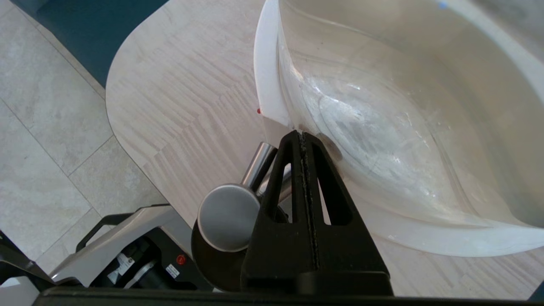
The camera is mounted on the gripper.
### Tell me: pixel (238, 123) or pixel (23, 103), which is nearer the camera?
A. pixel (238, 123) B. pixel (23, 103)
A

### How much distance separates the camera from pixel (26, 29)?
A. 46.5 cm B. 247.9 cm C. 81.3 cm D. 141.9 cm
D

### Quick one: depth of pixel (119, 188)?
A. 118.8 cm B. 78.6 cm C. 271.4 cm D. 179.6 cm
A

